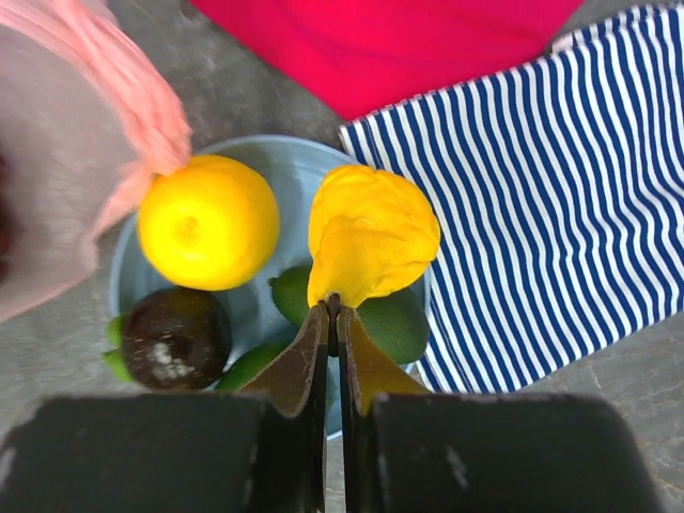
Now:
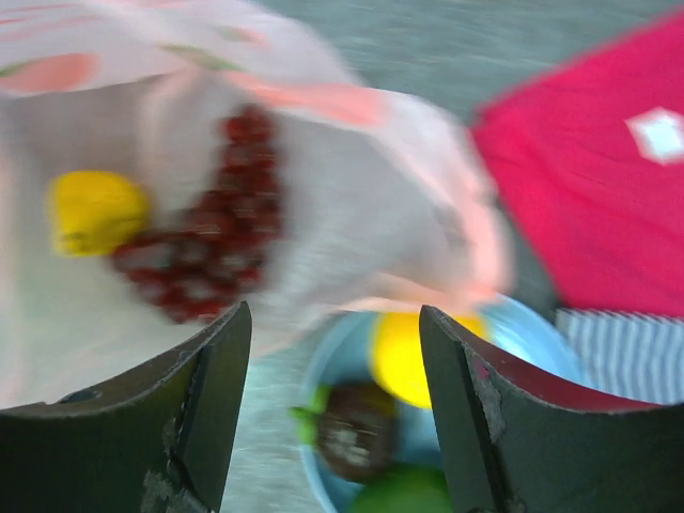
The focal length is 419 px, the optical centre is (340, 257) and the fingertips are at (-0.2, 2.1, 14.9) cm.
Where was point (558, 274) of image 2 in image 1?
[322, 95]
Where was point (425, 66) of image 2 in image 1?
out of view
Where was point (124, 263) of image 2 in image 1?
out of view
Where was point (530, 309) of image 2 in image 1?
[302, 137]
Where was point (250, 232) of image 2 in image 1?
out of view
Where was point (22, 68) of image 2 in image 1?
out of view
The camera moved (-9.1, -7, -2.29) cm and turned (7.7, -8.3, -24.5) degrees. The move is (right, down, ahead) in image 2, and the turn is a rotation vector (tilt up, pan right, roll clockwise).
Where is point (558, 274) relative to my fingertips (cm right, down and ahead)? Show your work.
Match in image 1: (322, 95)
Lens distortion: small
Corrected for the turn = (322, 95) rotated by (-7.7, 8.3, 24.5) degrees = (436, 173)
Parallax in x = 436 - 558 = -122 px
Pixels from centre = 436 - 340 = 96 px
Depth = (focal length * move right - pixels from centre * move ahead) / parallax = (419 * (-9.1) - 96 * (-2.29)) / (-122) = (-3812.9 - (-219.84)) / (-122) = -3593.06 / (-122) = 29.5 cm
Right of the camera ~ 15.6 cm
Down from the camera ~ 1.2 cm
From the fingertips = (right, down, depth) - fingertips = (15.6, 1.2, 29.5) - (-0.2, 2.1, 14.9) = (15.8, -0.9, 14.6) cm
Would the fingertips close on that exact spot? no
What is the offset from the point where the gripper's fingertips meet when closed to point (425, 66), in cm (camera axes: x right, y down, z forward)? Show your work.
Match in image 1: out of view, so can't triangulate
Depth ~ 32.7 cm
Right of the camera ~ 6.8 cm
Down from the camera ~ -15.0 cm
From the fingertips = (right, down, depth) - fingertips = (6.8, -15.0, 32.7) - (-0.2, 2.1, 14.9) = (7.0, -17.1, 17.8) cm
Would the fingertips close on that exact spot? no
